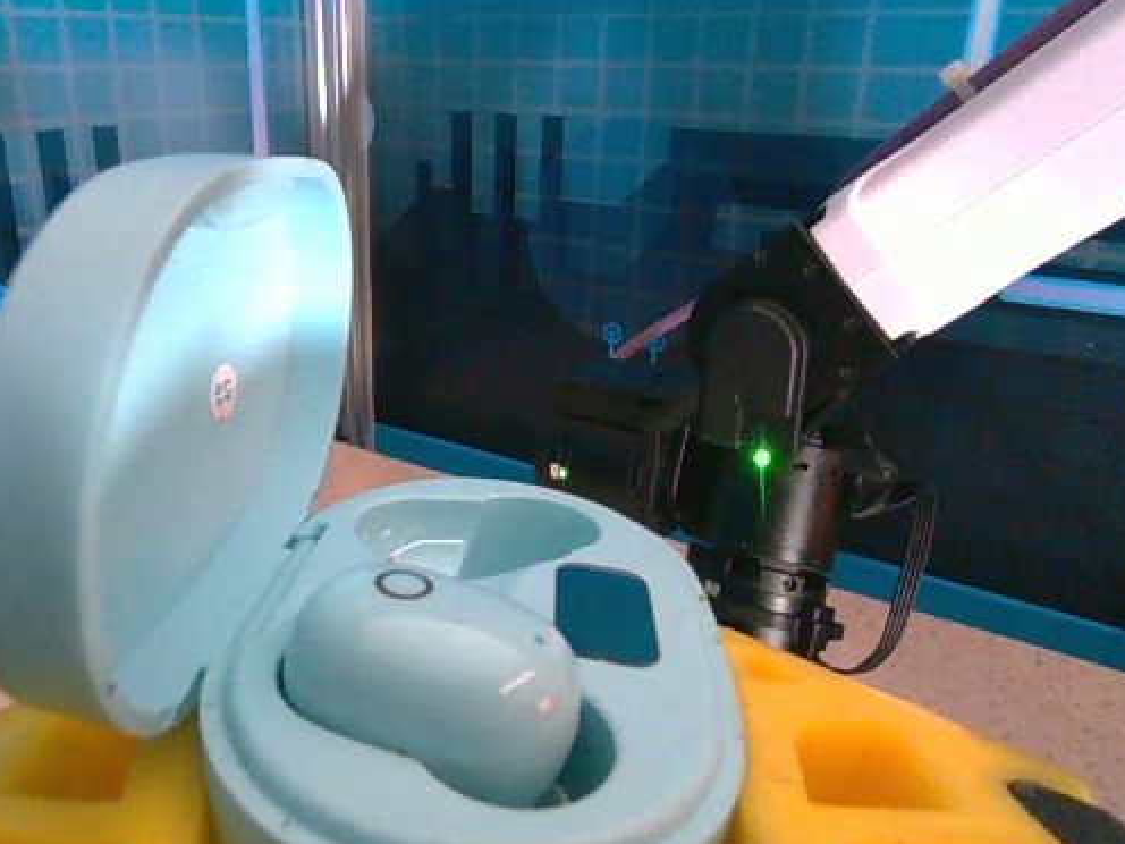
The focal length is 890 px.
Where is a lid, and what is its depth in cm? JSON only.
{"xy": [87, 459], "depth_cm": 5.9}
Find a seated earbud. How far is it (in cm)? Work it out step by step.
Pixel: (425, 665)
Endpoints: (303, 609), (574, 736)
Apparent size = √((574 − 303)² + (736 − 609)²) = 299 px
Actual size ≈ 2.3 cm
Depth = focal length × actual size / apparent size = 890 × 2.3 / 299 = 6.8 cm
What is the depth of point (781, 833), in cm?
6.2
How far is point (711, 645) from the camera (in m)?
0.08
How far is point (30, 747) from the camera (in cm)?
7.1
